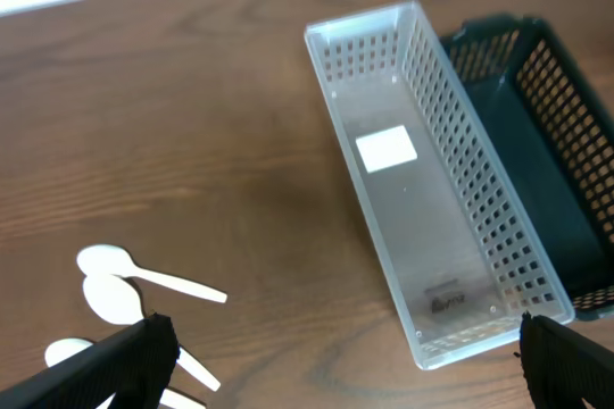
Q: Is the white spoon near (66, 347) at a distance of less than 60 centimetres from the tips of the gripper fingers?
A: Yes
Q: Camera view: the white handle near (175, 283) left or right of the gripper?
A: Left
Q: Along the gripper's forward direction, how far do the fingertips have left to the white handle near (175, 283) in cm? A rough figure will do. Spell it out.
A: Twenty-three centimetres
